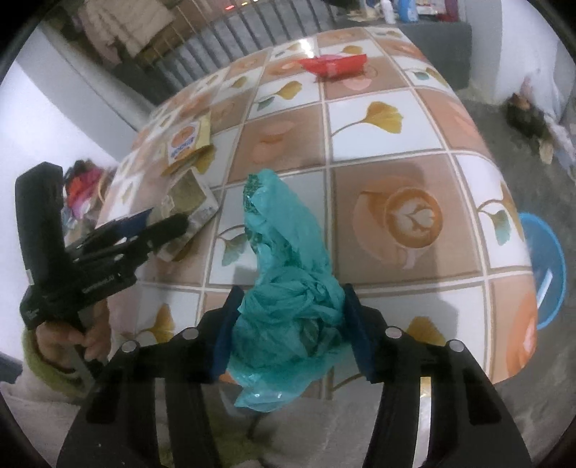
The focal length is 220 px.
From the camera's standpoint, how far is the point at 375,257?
132 millimetres

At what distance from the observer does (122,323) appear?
0.619 ft

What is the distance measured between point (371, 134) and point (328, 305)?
0.491ft

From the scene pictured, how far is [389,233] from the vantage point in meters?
0.134

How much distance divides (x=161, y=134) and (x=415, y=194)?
0.451 m

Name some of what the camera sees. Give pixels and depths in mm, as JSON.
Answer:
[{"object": "crumpled green bag", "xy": [288, 288], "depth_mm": 97}]

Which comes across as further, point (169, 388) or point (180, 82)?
point (180, 82)

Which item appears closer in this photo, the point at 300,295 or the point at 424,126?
the point at 300,295

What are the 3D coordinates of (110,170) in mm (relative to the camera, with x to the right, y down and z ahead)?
(-1105, -404, 956)

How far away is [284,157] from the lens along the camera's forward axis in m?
0.195

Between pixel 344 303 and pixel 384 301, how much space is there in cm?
3.4

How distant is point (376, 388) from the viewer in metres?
0.100

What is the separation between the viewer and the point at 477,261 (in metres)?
0.104

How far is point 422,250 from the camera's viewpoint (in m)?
0.122

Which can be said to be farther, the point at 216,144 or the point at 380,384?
the point at 216,144

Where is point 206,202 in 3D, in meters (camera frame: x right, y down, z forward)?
(-0.072, -0.028, 0.172)

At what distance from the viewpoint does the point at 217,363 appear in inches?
2.68

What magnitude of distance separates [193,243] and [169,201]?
0.046 m
